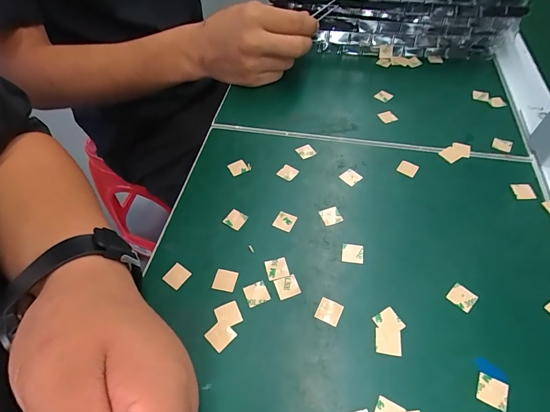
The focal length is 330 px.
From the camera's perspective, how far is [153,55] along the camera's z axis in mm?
382

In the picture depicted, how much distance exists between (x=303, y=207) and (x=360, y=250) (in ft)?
0.188

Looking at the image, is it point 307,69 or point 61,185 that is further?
point 307,69

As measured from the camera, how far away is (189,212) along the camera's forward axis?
27.2 cm

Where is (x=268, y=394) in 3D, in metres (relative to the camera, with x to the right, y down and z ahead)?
(-0.004, 0.110, 0.193)

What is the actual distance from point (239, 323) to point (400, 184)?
176mm

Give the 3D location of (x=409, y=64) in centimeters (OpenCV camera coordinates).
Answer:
(15.9, -16.8, 39.2)

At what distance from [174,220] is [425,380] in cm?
20.6

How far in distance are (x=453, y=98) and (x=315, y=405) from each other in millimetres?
323

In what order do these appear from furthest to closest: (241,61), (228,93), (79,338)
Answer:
(228,93)
(241,61)
(79,338)

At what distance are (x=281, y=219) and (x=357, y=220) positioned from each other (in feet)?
0.200

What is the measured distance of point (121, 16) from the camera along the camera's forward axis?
46.7cm

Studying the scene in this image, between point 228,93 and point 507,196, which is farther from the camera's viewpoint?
point 228,93

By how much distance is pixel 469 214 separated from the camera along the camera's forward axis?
26.4cm

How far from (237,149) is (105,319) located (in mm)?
204

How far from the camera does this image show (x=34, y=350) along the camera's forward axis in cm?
13.3

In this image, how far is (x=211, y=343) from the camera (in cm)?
21.0

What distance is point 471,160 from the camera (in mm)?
299

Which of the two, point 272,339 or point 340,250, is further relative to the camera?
point 340,250

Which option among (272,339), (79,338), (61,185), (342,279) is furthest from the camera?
(61,185)

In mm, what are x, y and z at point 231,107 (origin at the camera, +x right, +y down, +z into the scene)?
(-47, -105, 352)

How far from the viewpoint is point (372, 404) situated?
18.7 cm

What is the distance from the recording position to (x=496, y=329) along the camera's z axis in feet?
0.690
